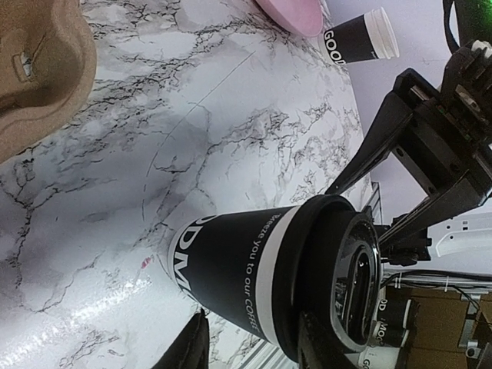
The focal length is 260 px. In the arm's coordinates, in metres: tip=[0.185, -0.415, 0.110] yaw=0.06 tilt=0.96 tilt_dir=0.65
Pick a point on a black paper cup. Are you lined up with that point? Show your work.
Black paper cup: pixel (236, 263)
Spot straight below the gripper: (140, 274)
Offset right in the image ≈ 0.016 m
Offset up in the image ≈ 0.019 m
Image right, in the arm's axes = (cos(yaw), sin(yaw)) = (cos(0.06), sin(0.06)) = (0.998, 0.060)
Image up, in the arm's axes = (-sin(yaw), cos(yaw)) = (-0.060, 0.998)
Move = offset right × image right + offset up × image up = 0.016 × (0.998, 0.060) + 0.019 × (-0.060, 0.998) = (0.015, 0.020) m
Goal = tip + move = (0.185, -0.415) + (0.015, 0.020) = (0.200, -0.395) m
Distance to move = √(0.015² + 0.020²) = 0.025 m
Lined up (within 0.02 m)? 0.025 ≥ 0.02, so no
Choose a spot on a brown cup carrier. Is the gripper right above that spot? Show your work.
Brown cup carrier: pixel (47, 42)
Spot straight below the gripper: (140, 274)
Offset right in the image ≈ -0.073 m
Offset up in the image ≈ 0.130 m
Image right, in the arm's axes = (cos(yaw), sin(yaw)) = (cos(0.06), sin(0.06)) = (0.998, 0.060)
Image up, in the arm's axes = (-sin(yaw), cos(yaw)) = (-0.060, 0.998)
Move = offset right × image right + offset up × image up = -0.073 × (0.998, 0.060) + 0.130 × (-0.060, 0.998) = (-0.081, 0.125) m
Goal = tip + move = (0.185, -0.415) + (-0.081, 0.125) = (0.104, -0.290) m
Distance to move = √((-0.081)² + 0.125²) = 0.149 m
Lined up (within 0.02 m)? 0.149 ≥ 0.02, so no
